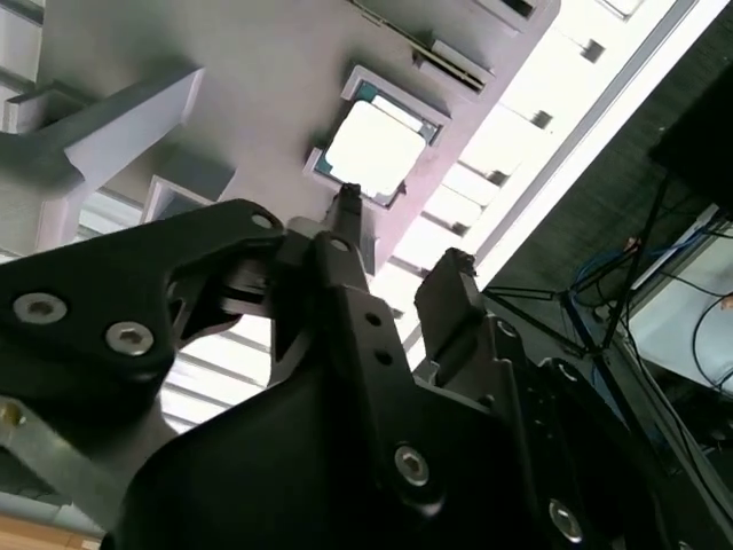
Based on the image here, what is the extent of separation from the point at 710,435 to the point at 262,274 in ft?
6.74

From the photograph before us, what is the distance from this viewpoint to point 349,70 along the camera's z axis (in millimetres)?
232

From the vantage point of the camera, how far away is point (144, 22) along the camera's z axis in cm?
22.1

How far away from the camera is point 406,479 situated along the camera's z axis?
0.200 ft

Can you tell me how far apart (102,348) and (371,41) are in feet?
0.68

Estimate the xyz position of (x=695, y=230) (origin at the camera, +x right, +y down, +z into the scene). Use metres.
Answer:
(0.707, -0.089, 0.958)

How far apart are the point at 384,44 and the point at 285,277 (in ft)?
0.54

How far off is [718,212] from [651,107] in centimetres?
29.2

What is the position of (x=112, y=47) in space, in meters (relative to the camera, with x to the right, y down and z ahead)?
(-0.128, -0.114, 0.228)

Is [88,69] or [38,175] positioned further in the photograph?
[88,69]

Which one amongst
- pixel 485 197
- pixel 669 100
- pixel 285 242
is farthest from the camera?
pixel 669 100

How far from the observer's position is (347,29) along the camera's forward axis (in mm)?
221

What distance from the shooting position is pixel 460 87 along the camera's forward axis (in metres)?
0.21

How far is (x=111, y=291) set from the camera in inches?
2.85

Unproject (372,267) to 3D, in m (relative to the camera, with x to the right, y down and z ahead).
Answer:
(0.005, -0.003, 0.267)

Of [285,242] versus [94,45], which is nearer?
[285,242]

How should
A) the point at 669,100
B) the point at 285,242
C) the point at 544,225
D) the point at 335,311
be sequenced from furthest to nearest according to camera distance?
the point at 544,225, the point at 669,100, the point at 285,242, the point at 335,311

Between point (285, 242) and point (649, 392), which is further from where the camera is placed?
point (649, 392)

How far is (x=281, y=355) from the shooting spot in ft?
0.33

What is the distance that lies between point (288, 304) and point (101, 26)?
0.673 ft

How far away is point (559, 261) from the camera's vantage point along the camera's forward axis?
1302 millimetres

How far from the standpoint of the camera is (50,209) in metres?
0.12

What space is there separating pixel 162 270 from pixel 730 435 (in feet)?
6.92
